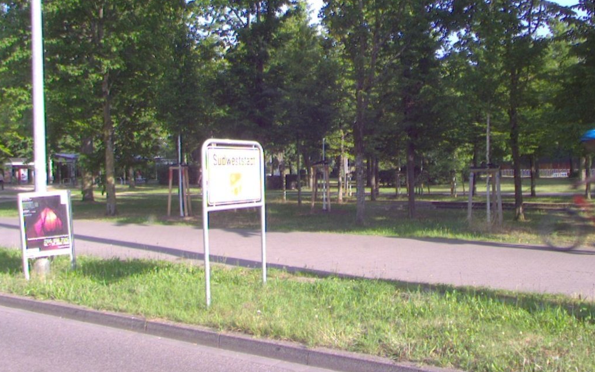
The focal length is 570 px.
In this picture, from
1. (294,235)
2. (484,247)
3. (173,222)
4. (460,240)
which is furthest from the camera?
(173,222)

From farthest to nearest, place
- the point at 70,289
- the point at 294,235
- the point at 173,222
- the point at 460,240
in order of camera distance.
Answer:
the point at 173,222 > the point at 294,235 > the point at 460,240 > the point at 70,289

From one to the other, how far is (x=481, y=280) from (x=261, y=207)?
2.81m

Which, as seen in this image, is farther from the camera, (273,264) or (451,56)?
(451,56)

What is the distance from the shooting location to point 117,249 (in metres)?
10.5

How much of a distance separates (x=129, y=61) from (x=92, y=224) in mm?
5296

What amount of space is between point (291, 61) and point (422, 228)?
14.5ft

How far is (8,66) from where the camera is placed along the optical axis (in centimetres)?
1707

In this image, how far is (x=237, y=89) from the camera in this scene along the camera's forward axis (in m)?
14.4

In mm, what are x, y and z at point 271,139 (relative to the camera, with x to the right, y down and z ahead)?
(-692, -1169, 15117)

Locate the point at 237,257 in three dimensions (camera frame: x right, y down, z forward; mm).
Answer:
(-954, 1099, 9223)

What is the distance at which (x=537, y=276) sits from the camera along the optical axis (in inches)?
273

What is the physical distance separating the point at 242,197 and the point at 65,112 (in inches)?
527

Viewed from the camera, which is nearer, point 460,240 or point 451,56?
point 460,240

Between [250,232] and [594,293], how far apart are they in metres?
7.52

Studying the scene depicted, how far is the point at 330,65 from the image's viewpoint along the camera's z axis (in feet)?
39.3

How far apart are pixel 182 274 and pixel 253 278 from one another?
102 cm

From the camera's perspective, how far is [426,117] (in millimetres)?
15503

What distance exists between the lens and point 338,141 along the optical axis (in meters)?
23.3

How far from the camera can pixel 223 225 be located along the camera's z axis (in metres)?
14.0

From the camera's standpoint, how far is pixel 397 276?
7209 millimetres

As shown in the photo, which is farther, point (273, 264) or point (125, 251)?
point (125, 251)

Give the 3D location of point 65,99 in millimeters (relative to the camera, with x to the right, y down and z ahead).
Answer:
(-7166, -2602, 18128)
